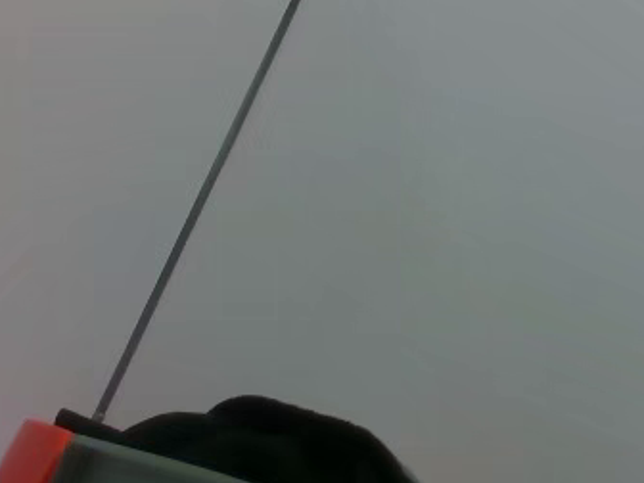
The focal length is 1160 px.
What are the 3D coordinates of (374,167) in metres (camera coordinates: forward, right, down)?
(0.528, 0.024, -0.033)

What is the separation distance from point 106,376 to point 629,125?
291 millimetres

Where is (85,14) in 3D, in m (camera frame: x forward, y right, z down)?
(0.481, -0.094, -0.090)

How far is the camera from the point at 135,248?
0.481 metres

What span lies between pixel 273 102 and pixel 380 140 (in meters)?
0.053

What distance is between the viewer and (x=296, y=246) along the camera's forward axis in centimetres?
51.0

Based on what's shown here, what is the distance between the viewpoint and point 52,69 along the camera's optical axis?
474 millimetres

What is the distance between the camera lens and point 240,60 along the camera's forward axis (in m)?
0.506

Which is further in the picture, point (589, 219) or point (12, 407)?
point (589, 219)

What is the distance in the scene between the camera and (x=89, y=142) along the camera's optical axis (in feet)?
1.568

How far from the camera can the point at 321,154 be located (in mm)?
518

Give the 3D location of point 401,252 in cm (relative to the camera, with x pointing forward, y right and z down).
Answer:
(53.1, 3.6, 0.5)

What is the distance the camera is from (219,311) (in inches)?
19.45

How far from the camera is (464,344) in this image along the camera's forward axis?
1.772 ft

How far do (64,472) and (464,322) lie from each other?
26.3 cm

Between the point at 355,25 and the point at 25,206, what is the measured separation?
6.59 inches

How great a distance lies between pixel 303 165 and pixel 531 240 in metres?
0.123

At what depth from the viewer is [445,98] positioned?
1.790 feet
